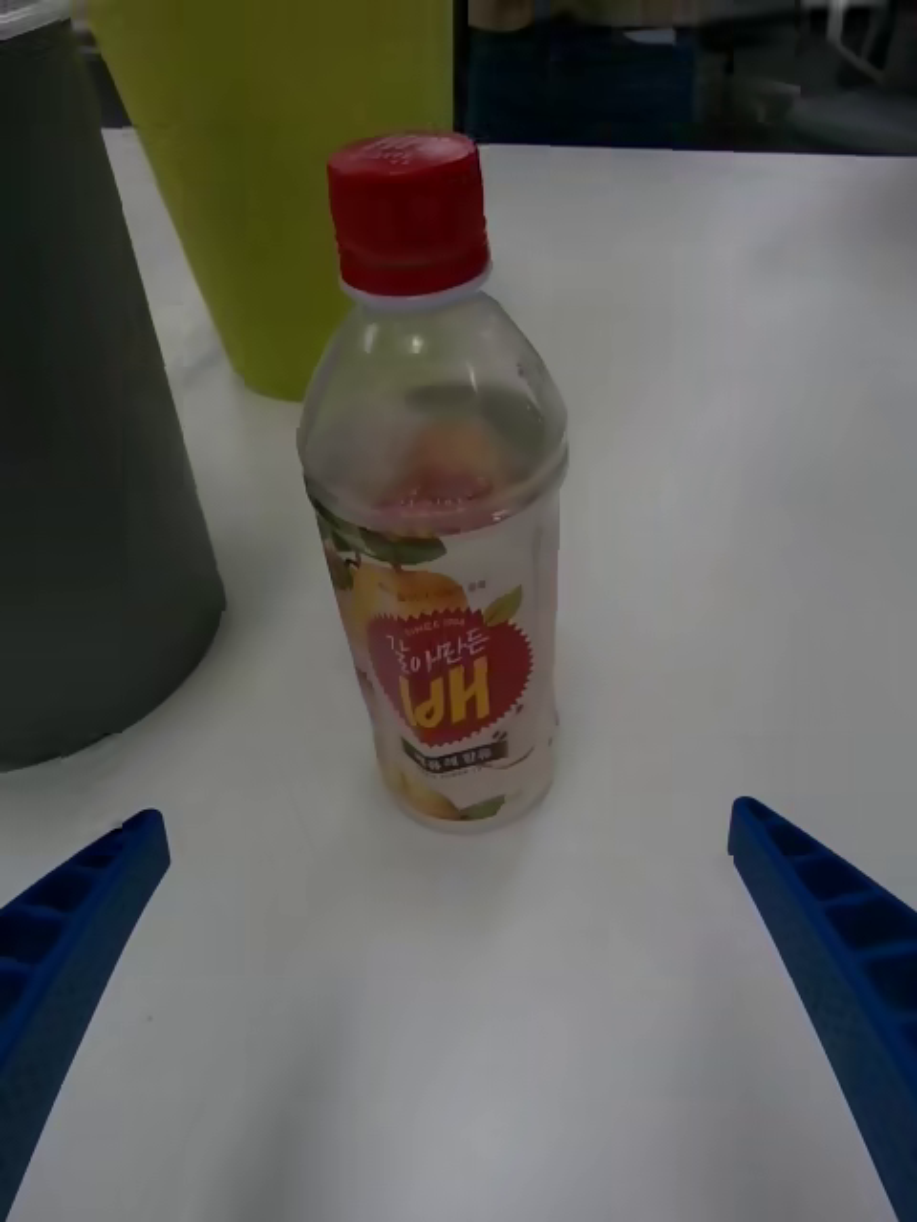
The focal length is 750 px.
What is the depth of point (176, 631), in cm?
31.0
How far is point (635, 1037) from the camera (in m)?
0.220
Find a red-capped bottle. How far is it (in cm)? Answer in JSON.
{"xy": [434, 497], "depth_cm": 16.9}
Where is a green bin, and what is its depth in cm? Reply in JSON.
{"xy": [287, 172], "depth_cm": 37.7}
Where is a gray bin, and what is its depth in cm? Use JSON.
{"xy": [86, 438], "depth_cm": 23.5}
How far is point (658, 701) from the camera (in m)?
0.300
